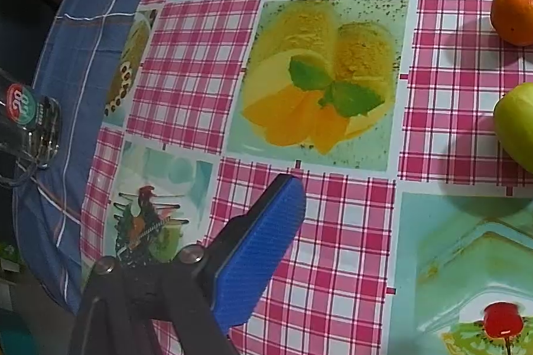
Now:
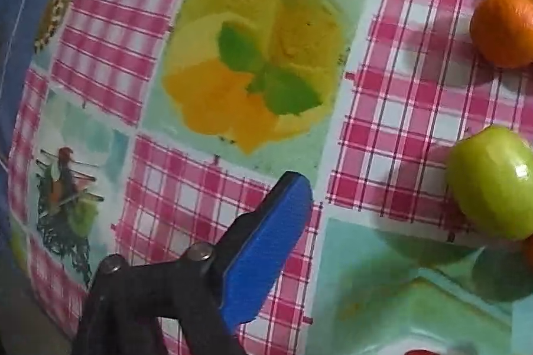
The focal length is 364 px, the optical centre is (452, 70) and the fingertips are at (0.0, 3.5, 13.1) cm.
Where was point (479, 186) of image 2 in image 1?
[523, 127]
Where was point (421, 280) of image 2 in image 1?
[490, 234]
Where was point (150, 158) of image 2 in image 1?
[235, 176]
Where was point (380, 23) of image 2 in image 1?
[420, 34]
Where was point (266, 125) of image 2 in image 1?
[339, 128]
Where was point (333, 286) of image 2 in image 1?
[412, 254]
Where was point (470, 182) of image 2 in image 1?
[514, 127]
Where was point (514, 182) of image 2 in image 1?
out of view
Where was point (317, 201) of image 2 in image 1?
[390, 180]
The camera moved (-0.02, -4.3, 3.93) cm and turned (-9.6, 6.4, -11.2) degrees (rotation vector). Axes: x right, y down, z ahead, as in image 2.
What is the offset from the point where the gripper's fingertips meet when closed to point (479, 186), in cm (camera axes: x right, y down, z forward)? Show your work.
Match in image 1: (523, 127)
Lens distortion: small
With the camera's turn undone = (523, 127) rotated by (9.6, -6.4, 11.2) degrees = (475, 74)
Parallax in y = 74 - 186 = -112 px
Pixels from centre = 74 - 70 = 4 px
Depth = (focal length * move down - pixels from centre * move ahead) / parallax = (364 * (-4.3) - 4 * 3.93) / (-112) = (-1565.2 - 15.72) / (-112) = -1580.92 / (-112) = 14.1 cm
Right of the camera: about 1.1 cm
Down from the camera: about 4.7 cm
Offset = (right, down, depth) - fingertips = (1.1, 4.7, 14.1) - (0.0, 3.5, 13.1) = (1.1, 1.2, 1.0) cm
Would closing now pinch that exact spot? maybe
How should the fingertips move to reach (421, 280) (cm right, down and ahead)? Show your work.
Match in image 1: (490, 234)
Lens distortion: too large to triangulate
Depth by eye: about 15.1 cm
Right of the camera: about -1.5 cm
Down from the camera: about 9.9 cm
Offset = (right, down, depth) - fingertips = (-1.5, 9.9, 15.1) - (0.0, 3.5, 13.1) = (-1.5, 6.4, 2.0) cm
Would closing now pinch that exact spot? no
